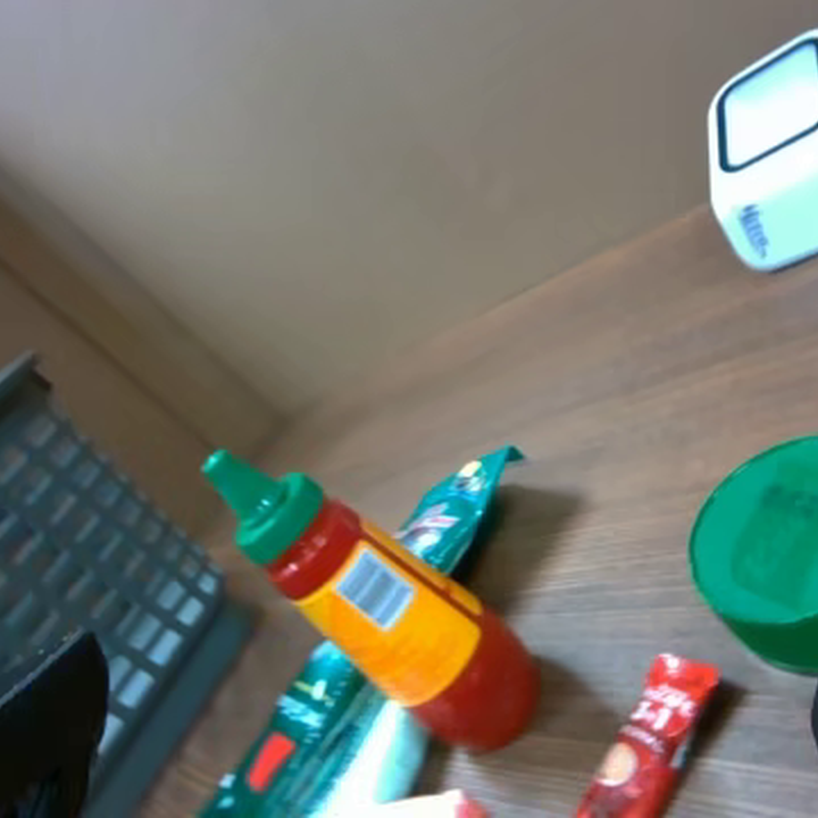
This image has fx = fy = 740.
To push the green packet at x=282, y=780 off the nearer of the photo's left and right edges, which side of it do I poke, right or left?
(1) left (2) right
(2)

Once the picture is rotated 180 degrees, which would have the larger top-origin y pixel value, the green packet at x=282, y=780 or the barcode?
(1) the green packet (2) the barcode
(2)

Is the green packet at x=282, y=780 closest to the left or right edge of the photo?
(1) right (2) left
(2)

